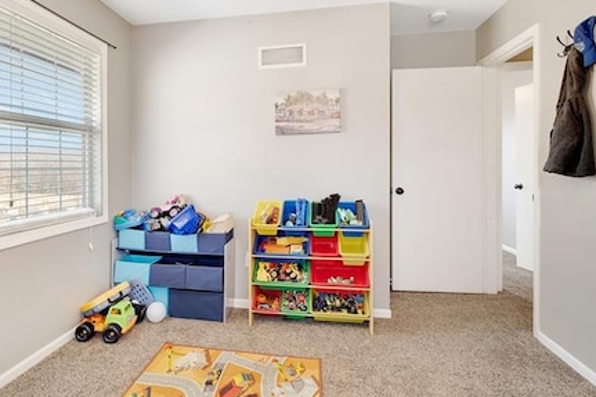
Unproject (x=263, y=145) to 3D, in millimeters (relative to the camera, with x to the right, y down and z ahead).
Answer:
(-323, -468, 2684)

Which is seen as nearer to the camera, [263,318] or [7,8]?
[7,8]

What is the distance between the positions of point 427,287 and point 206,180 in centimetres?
229

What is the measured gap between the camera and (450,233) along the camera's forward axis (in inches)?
128

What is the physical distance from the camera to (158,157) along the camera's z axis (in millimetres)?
2721

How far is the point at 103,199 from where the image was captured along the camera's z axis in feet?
7.78

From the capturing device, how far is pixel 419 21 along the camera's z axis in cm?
299

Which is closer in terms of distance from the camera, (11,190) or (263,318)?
(11,190)

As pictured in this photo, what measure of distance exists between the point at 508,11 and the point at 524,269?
2815mm

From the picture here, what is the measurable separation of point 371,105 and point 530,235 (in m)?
2.64

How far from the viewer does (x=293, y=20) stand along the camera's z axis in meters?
2.56

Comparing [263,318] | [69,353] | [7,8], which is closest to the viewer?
[7,8]

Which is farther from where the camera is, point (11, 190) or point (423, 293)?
point (423, 293)

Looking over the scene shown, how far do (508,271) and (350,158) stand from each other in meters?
2.52

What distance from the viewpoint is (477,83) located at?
3.09m

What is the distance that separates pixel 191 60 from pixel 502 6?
8.66 feet

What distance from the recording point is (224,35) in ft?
8.47

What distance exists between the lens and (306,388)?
1.83m

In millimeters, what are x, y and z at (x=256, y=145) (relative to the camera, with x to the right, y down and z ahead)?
(-383, -469, 2685)

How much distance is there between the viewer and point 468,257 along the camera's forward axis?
3260 millimetres

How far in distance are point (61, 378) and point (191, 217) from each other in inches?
48.7

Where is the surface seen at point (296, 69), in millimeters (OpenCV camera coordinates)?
(-35, -1096, 2605)

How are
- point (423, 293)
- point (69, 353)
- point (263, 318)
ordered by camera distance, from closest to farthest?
point (69, 353) < point (263, 318) < point (423, 293)
